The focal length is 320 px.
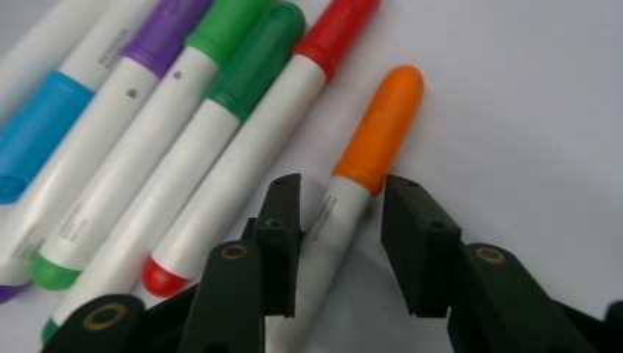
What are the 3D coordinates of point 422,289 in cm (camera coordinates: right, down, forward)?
(2.5, 2.5, 7.2)

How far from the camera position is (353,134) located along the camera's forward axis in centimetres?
11.6

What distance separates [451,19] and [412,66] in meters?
0.032

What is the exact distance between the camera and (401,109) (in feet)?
0.367

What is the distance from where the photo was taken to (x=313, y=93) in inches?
4.46

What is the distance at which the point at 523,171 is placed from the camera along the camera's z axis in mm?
118

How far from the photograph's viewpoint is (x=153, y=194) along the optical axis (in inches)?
4.04

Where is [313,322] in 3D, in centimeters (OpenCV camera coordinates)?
(0.1, 4.9, 10.8)

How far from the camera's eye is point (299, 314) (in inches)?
3.66

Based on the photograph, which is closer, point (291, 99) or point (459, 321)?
point (459, 321)

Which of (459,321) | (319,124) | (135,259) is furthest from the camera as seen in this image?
(319,124)

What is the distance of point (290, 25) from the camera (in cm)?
11.5

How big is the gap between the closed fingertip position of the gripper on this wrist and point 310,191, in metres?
0.010

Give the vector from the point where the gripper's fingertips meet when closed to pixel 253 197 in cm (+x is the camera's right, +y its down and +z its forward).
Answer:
(-3.0, 0.1, 0.4)

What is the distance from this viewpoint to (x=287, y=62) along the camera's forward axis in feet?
0.383

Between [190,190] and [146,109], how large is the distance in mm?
32

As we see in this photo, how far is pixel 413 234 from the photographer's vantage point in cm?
7.4

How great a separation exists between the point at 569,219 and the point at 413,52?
3.33 inches

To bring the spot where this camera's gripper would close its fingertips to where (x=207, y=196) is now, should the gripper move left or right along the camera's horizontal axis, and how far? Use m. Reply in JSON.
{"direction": "left", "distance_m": 0.042}

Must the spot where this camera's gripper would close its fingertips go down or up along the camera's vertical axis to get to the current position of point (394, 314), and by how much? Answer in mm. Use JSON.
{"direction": "down", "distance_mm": 41}

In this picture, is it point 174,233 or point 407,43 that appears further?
point 407,43

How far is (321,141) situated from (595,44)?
0.387 feet

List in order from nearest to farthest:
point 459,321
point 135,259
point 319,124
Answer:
1. point 459,321
2. point 135,259
3. point 319,124

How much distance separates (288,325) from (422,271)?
42 mm

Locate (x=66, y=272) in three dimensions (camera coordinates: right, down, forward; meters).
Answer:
(-0.077, 0.030, 0.099)

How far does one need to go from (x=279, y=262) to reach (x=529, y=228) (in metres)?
0.096
